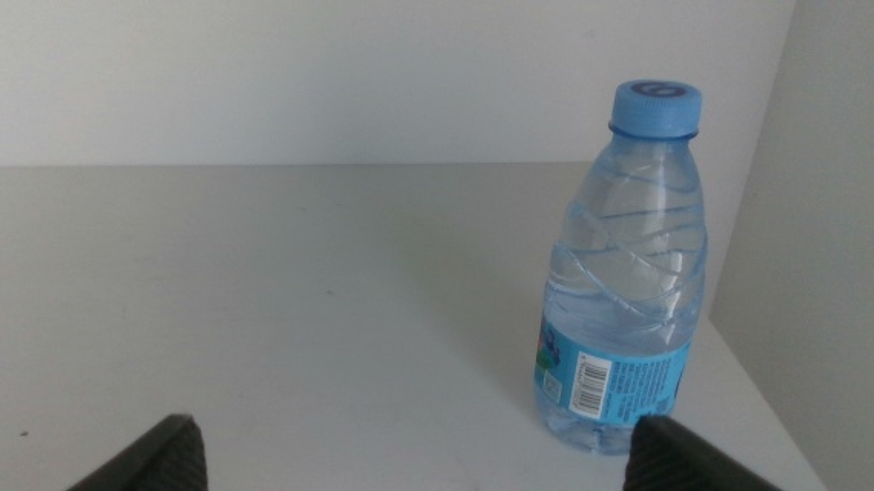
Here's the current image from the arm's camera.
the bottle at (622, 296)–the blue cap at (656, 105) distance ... 74mm
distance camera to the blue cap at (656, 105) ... 246mm
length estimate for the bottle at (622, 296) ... 163mm
